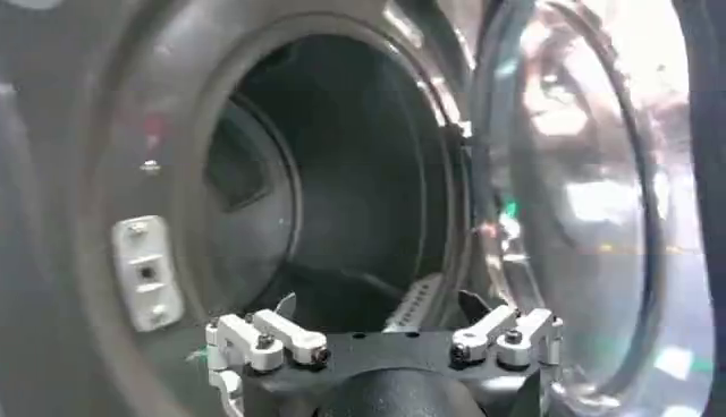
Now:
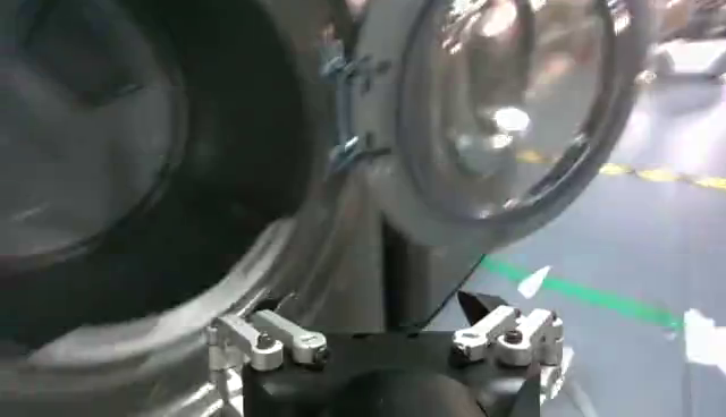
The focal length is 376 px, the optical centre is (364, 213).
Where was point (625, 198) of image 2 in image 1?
out of view
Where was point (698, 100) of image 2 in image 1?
out of view
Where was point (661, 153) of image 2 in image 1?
out of view
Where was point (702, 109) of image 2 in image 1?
out of view
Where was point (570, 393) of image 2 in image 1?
out of view
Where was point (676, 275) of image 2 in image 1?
out of view
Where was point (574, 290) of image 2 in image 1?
out of view
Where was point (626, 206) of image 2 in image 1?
out of view
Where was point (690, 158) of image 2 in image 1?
out of view
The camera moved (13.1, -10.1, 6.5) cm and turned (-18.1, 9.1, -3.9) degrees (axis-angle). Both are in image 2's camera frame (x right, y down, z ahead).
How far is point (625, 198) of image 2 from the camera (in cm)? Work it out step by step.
In image 1: out of view, so can't triangulate
Depth ≈ 148.4 cm
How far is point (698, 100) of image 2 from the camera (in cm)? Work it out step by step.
In image 1: out of view, so can't triangulate
Depth ≈ 281.6 cm
